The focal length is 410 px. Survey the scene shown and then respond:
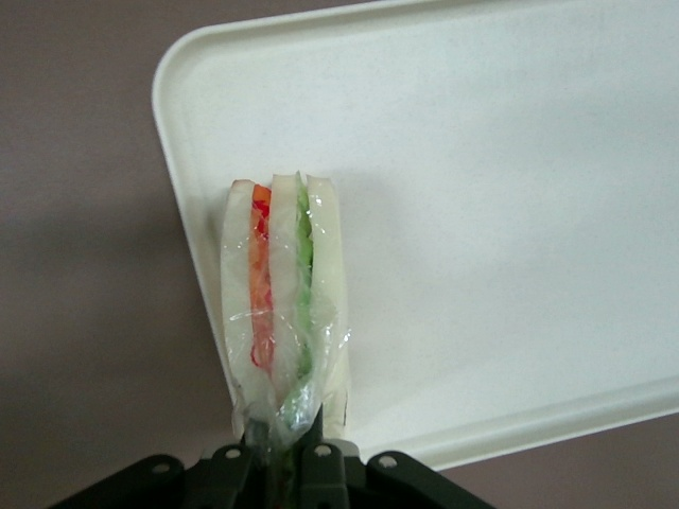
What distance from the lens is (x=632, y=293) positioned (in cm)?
25.8

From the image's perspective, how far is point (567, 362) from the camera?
0.26 metres

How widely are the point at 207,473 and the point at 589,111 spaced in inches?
9.91

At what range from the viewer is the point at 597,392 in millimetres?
273

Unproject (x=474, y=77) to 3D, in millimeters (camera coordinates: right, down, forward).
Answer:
(70, -96, 216)

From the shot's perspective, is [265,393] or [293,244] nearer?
[265,393]

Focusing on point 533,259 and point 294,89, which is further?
point 533,259

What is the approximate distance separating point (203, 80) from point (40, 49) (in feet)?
0.24

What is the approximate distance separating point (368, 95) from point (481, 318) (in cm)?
14.4

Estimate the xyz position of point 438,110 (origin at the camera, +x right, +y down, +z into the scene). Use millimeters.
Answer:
(51, -79, 217)

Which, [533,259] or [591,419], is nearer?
[533,259]

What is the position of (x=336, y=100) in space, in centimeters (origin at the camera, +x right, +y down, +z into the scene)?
(-0.3, -8.1, 21.0)

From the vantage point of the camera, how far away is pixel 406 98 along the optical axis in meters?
0.21

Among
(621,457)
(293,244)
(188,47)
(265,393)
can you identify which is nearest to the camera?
(265,393)

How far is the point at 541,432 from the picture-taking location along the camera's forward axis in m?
0.27

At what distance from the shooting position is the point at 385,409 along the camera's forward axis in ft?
0.83

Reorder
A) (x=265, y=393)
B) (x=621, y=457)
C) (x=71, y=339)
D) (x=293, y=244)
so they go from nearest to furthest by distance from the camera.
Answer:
(x=265, y=393) → (x=293, y=244) → (x=71, y=339) → (x=621, y=457)

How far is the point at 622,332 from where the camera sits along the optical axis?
0.866 feet

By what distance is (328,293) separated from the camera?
5.98 inches

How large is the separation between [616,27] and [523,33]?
52 millimetres

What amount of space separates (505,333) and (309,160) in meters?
0.16

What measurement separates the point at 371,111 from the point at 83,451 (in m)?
0.25

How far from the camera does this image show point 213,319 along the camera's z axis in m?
0.23
